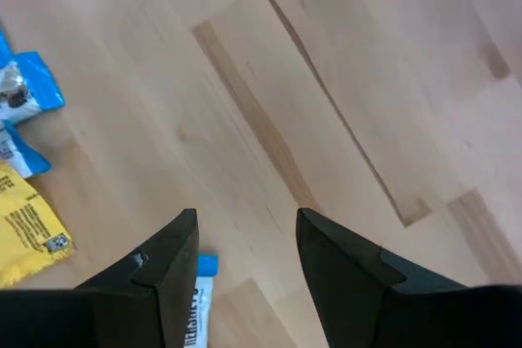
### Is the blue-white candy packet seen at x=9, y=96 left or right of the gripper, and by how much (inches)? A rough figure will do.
5 left

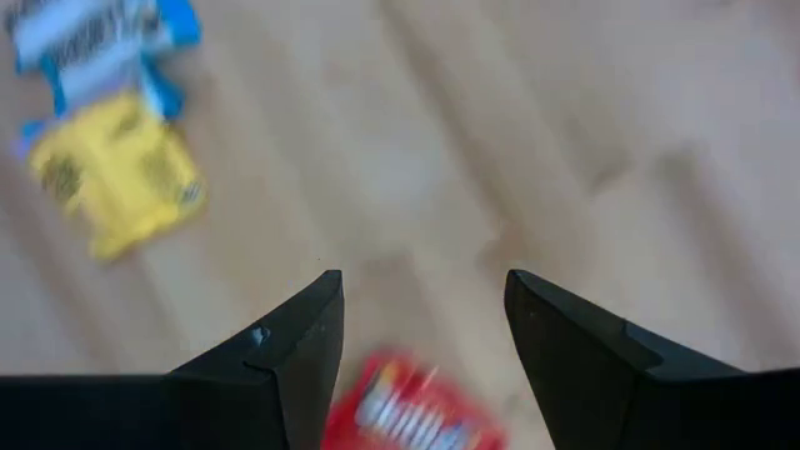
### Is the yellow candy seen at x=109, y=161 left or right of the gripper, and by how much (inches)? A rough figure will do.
6 left

